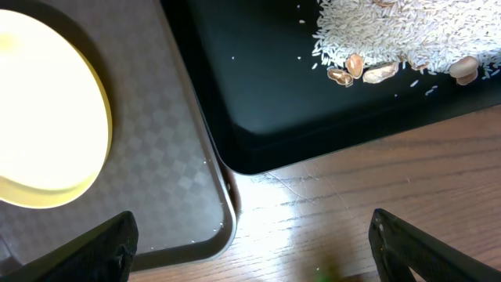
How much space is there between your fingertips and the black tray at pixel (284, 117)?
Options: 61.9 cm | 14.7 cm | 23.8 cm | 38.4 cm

14.7 cm

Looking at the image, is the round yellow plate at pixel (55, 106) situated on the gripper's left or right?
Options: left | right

left

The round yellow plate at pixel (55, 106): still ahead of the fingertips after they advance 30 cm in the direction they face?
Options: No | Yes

No

